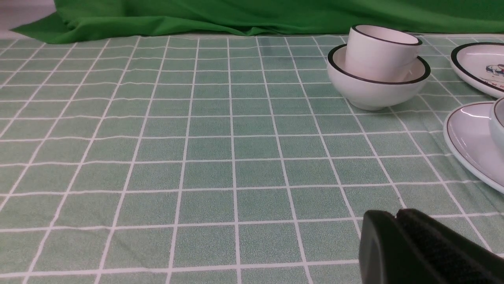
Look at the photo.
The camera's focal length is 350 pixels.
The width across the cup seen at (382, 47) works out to 72 millimetres.
